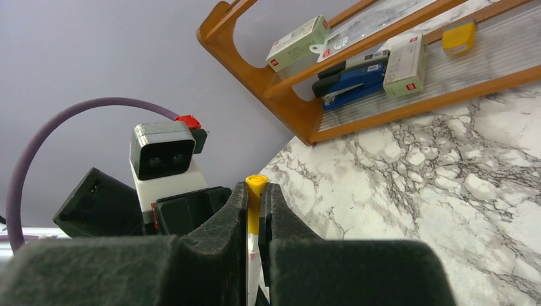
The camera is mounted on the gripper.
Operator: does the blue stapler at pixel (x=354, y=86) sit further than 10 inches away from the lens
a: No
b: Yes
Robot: b
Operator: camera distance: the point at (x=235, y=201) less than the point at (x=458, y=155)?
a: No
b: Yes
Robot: b
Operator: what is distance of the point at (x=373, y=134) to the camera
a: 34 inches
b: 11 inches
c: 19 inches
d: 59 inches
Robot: c
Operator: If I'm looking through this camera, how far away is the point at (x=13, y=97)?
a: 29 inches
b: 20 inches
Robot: b
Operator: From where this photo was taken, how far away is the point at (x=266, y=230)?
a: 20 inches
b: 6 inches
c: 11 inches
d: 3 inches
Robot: d
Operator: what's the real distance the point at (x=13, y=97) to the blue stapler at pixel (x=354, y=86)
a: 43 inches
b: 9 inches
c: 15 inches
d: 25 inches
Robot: d
